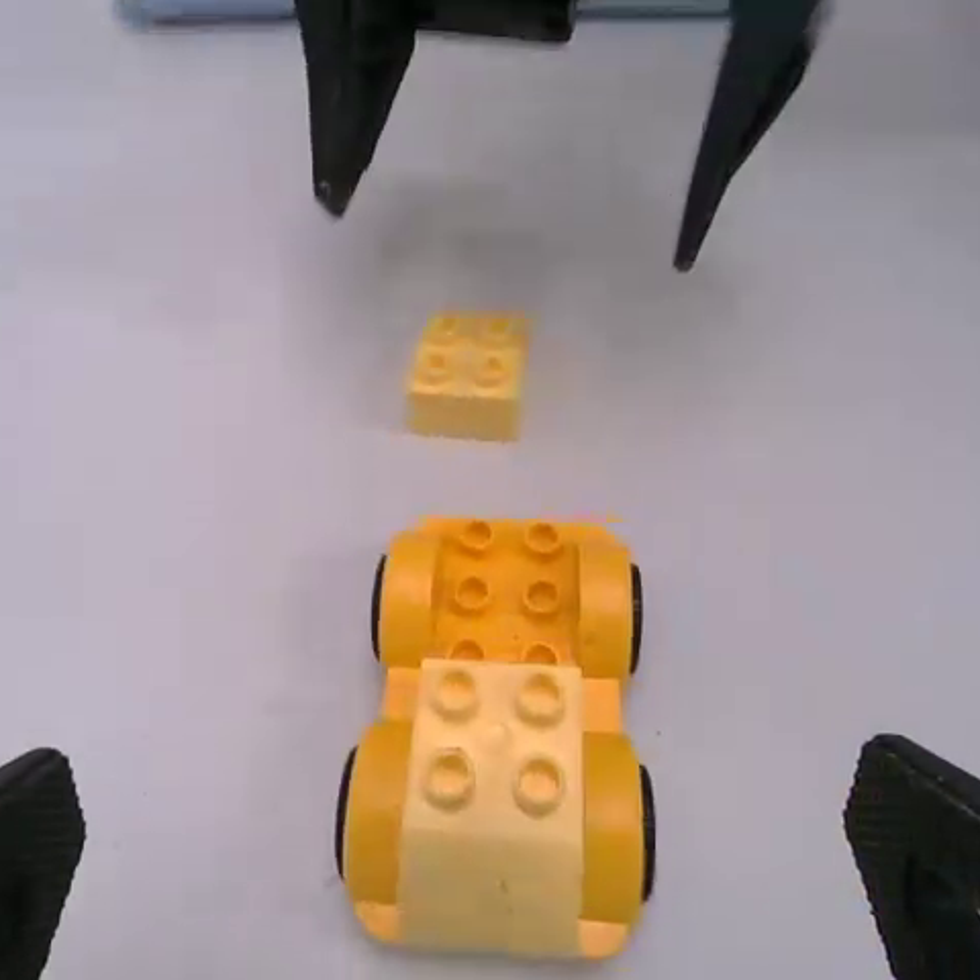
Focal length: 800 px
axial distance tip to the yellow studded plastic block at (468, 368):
16.3cm.
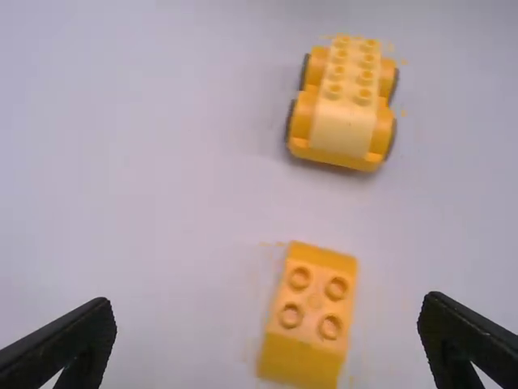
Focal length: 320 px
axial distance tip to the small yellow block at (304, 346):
1.6cm.
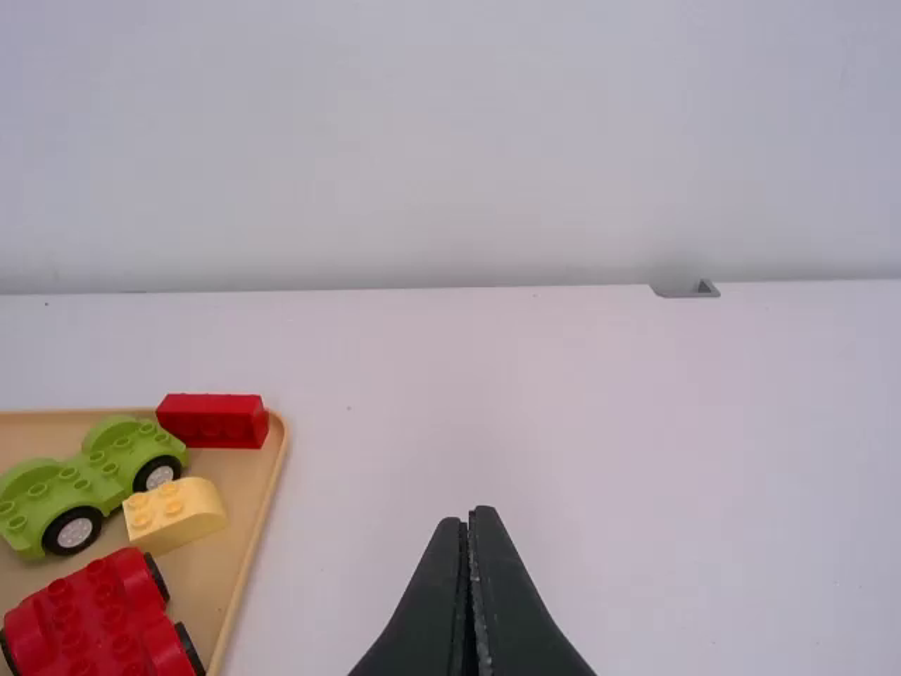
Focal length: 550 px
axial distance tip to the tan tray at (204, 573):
13.4cm.
